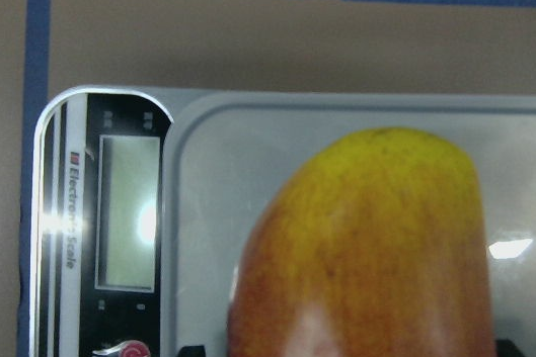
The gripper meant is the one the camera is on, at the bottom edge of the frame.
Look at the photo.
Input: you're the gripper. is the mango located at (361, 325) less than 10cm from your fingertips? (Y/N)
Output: Y
